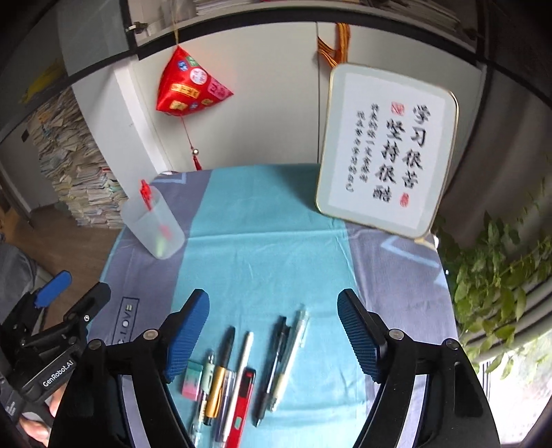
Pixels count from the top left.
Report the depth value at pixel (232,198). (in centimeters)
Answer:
~38.2 centimeters.
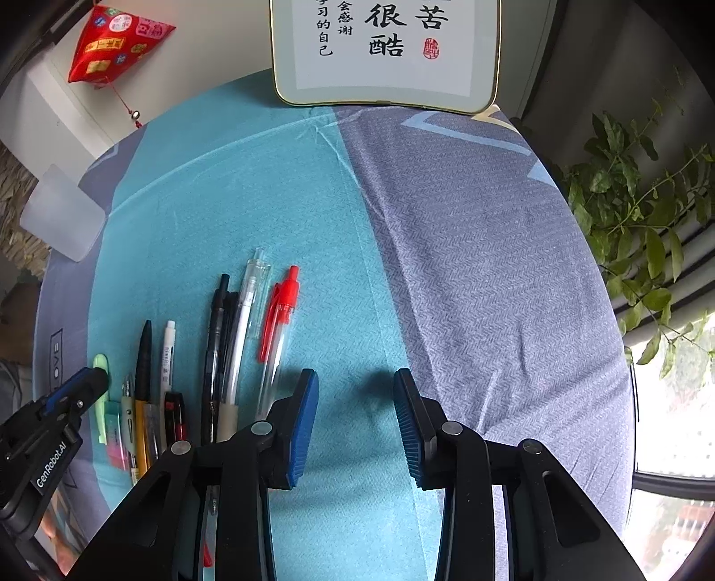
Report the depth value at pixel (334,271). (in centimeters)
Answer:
~14.9 centimeters.
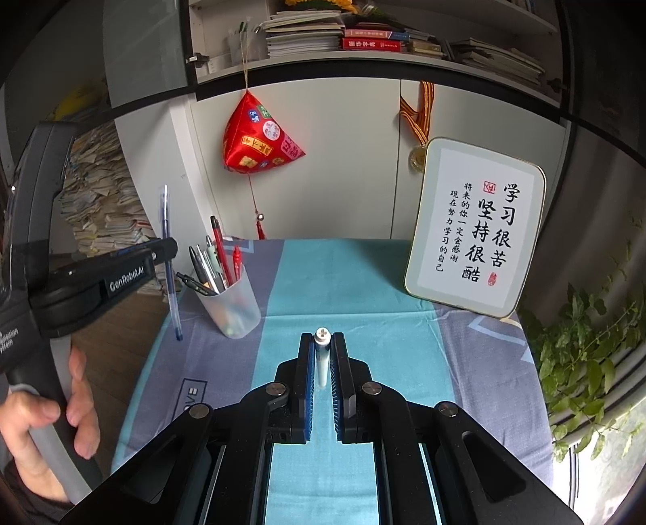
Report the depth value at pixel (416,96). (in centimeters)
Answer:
~42.7 centimeters.
